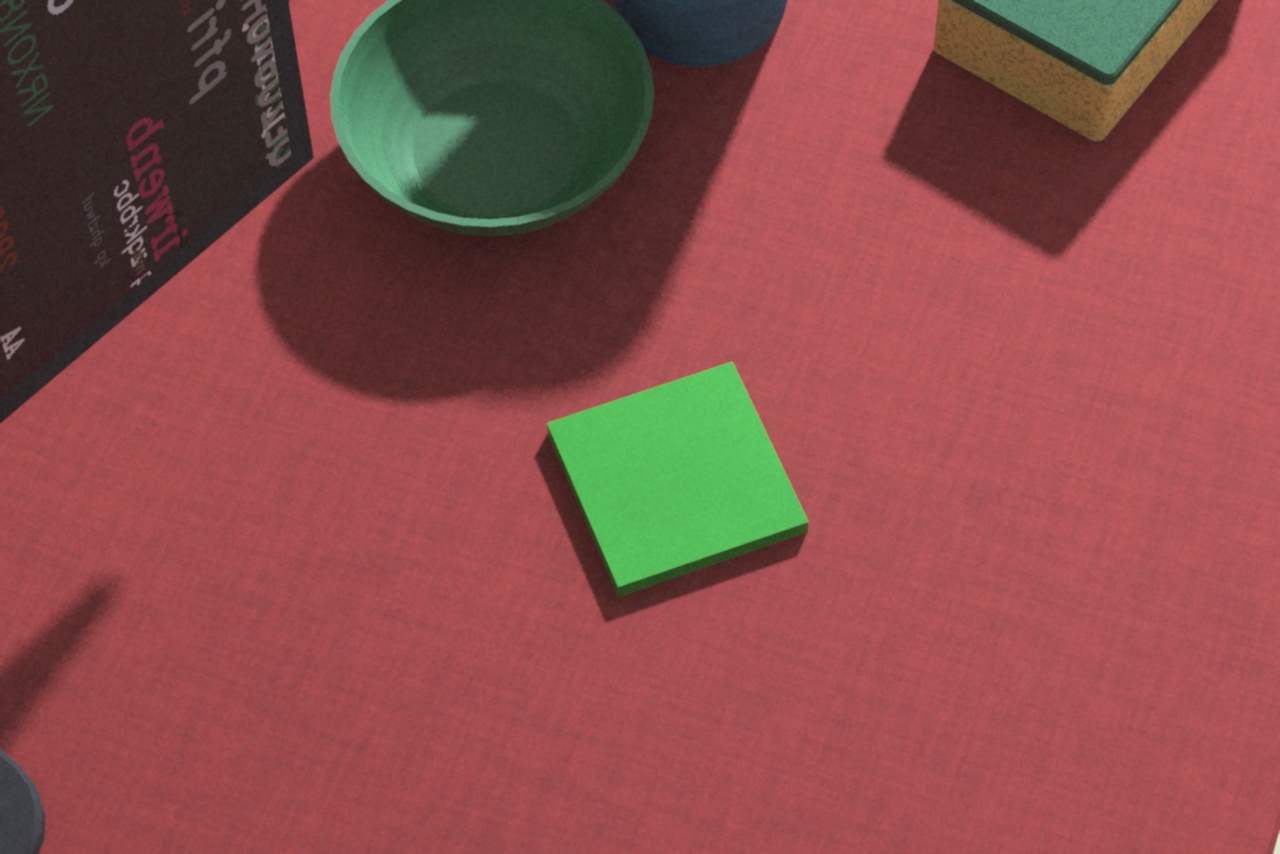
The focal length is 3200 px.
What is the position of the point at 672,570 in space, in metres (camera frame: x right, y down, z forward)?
(0.010, 0.046, 1.027)

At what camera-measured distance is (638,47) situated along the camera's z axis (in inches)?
43.29

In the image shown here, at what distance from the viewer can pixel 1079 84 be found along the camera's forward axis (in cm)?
110.0

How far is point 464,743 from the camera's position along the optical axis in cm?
100.2

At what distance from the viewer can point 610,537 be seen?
1032 mm

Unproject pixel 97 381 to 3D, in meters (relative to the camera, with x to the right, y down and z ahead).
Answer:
(-0.182, -0.015, 1.073)

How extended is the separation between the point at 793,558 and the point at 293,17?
0.284 m

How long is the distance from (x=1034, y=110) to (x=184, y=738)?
373 mm

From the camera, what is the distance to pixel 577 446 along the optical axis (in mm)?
1050

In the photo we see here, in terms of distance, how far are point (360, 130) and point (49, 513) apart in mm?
171

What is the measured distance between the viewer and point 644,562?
102.7 cm

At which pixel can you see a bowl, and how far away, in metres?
[492,108], 1.126 metres

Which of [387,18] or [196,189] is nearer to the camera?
[196,189]

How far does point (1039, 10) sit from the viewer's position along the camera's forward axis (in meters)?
1.102

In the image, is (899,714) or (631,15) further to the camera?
(631,15)

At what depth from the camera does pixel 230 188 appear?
99.1 centimetres

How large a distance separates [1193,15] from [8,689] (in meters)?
0.473

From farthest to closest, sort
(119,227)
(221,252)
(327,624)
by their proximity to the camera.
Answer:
(221,252), (327,624), (119,227)
